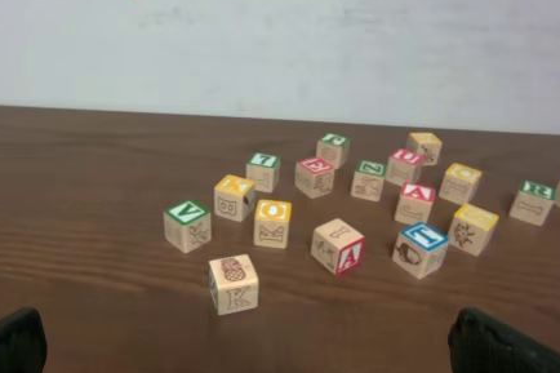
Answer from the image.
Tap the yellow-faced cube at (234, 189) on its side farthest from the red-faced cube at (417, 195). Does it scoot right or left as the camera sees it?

Right

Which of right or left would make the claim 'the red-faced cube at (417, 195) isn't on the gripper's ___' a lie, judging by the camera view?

Right

